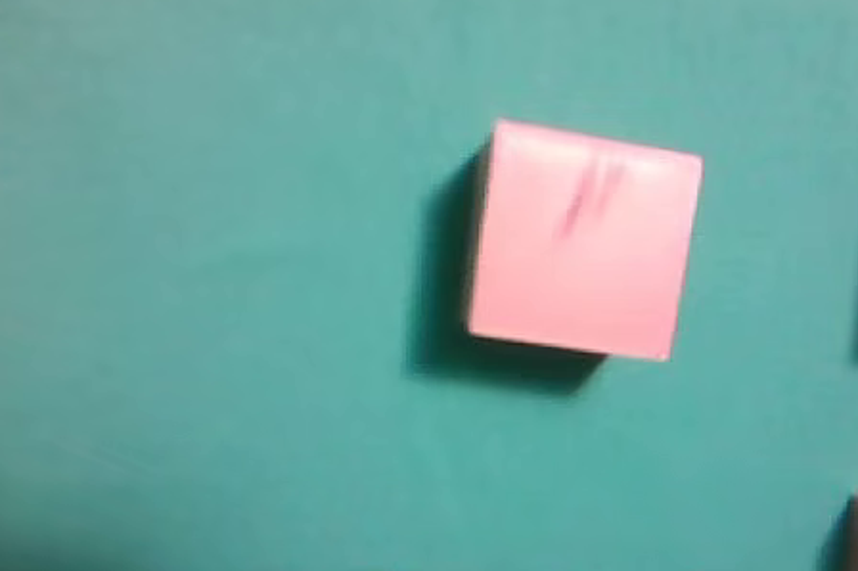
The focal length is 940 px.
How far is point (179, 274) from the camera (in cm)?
15.2
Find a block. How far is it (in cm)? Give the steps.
Pixel: (587, 217)
Endpoints: (561, 347), (596, 138)
Apparent size = √((596 - 561)² + (347 - 138)²) = 212 px
Physical size ≈ 2.9 cm
Distance from the camera = focal length × physical size / apparent size = 940 × 2.9 / 212 = 12.9 cm
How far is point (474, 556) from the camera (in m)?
0.168
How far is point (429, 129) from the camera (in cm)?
15.3
